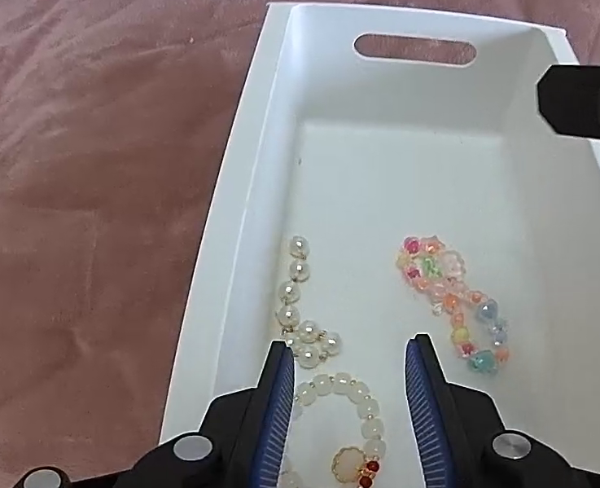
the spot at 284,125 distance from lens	0.28 m.
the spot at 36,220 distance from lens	0.28 m.
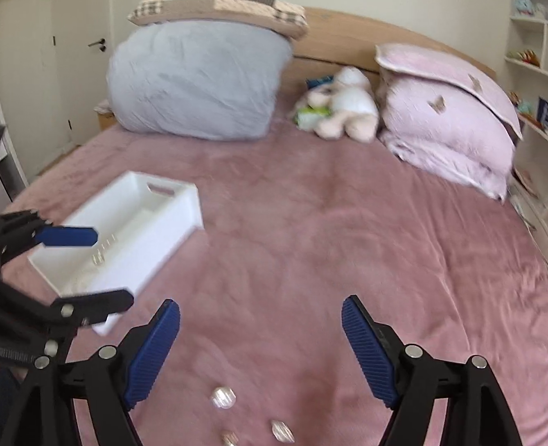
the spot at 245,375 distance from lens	0.27 m.
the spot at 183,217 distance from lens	0.43 m.
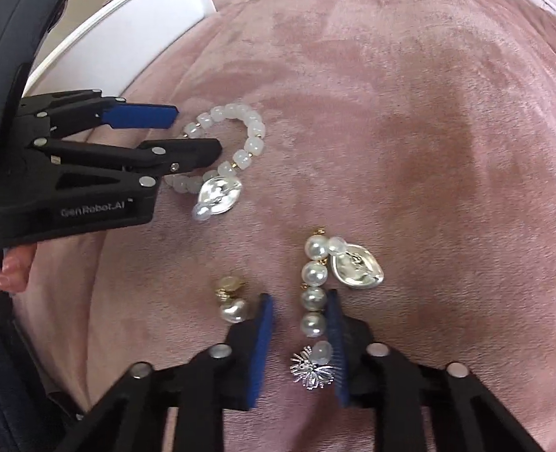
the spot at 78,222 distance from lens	0.08 m.
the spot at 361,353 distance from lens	0.07 m.
